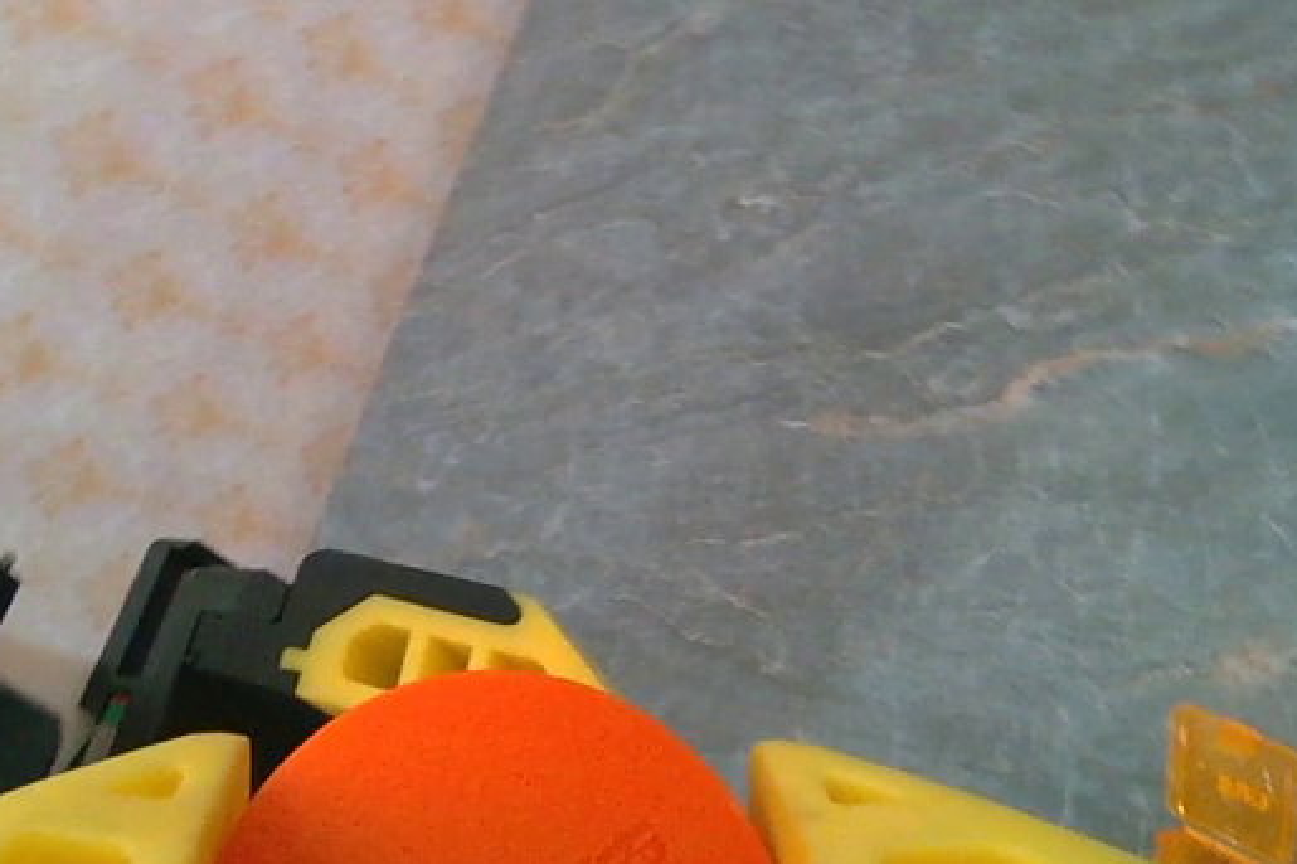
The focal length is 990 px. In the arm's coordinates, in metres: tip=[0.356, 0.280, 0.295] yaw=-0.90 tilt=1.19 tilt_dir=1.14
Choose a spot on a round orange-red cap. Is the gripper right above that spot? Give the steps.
Round orange-red cap: at (492, 852)
Spot straight below the gripper: (517, 785)
Error right in the picture ≈ 0.012 m, after correcting for the viewing angle (in raw pixels, the point is left of the landing spot)
Error up in the picture ≈ -0.008 m
Picture right, in the arm's axes = (cos(yaw), sin(yaw)) = (cos(-0.90), sin(-0.90)) = (0.622, -0.783)
Picture up, in the arm's axes = (-sin(yaw), cos(yaw)) = (0.783, 0.622)
Move = error right · picture right + error up · picture up = 0.012 · (0.622, -0.783) + (-0.008) · (0.783, 0.622) = (0.001, -0.014) m
New position = tip + move = (0.356, 0.280) + (0.001, -0.014) = (0.357, 0.266) m
Distance to move = √(0.001² + (-0.014)²) = 0.014 m
Lined up (within 0.02 m)? 0.014 < 0.02, so yes
